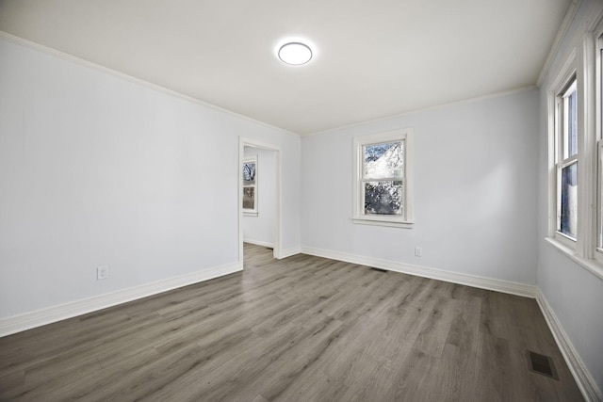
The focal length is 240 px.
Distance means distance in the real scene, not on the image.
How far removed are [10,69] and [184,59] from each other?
4.63 ft

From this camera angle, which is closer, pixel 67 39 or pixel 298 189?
pixel 67 39

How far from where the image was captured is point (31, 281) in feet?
7.23

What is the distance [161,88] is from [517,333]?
4.56m

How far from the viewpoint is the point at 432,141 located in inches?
143

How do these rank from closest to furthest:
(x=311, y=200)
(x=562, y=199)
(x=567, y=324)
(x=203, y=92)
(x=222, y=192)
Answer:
1. (x=567, y=324)
2. (x=562, y=199)
3. (x=203, y=92)
4. (x=222, y=192)
5. (x=311, y=200)

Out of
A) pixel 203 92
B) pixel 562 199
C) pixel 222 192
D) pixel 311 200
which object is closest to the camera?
pixel 562 199

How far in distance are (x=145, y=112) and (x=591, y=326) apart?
14.2ft

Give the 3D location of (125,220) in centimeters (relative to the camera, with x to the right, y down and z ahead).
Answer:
(-201, 23, 278)

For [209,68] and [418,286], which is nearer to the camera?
[209,68]

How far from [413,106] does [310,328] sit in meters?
3.32

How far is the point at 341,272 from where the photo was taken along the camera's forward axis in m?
3.92

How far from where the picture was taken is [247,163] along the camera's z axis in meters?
6.27

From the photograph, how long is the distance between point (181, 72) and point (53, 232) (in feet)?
6.66

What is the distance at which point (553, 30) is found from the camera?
197 cm

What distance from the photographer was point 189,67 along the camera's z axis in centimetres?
256

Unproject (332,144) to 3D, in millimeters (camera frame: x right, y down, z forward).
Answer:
(608, -1123, 4836)

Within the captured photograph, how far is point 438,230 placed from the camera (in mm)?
3605

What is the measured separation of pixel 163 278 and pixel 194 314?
0.92 m

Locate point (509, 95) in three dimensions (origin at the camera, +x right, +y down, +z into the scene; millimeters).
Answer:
(2622, -1332, 3074)

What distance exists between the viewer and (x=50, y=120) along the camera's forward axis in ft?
7.55

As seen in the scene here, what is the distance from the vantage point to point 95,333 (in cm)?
215

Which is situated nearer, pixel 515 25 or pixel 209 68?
pixel 515 25
